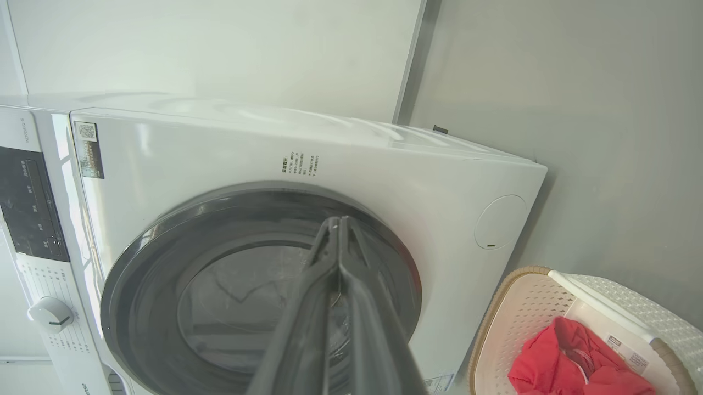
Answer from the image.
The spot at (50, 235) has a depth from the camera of 360 millimeters.
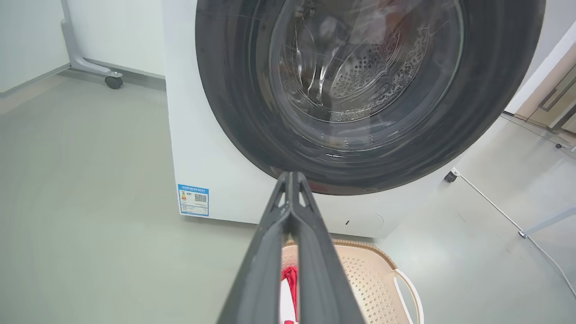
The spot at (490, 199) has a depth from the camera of 1089 millimeters.
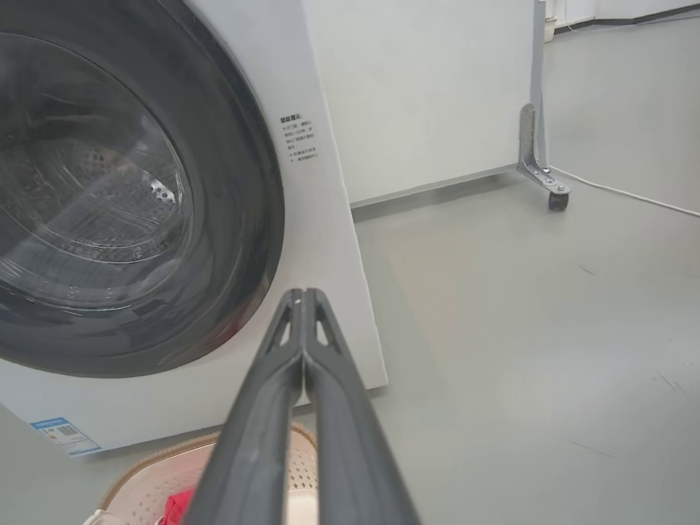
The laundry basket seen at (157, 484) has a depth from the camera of 447 millimeters.
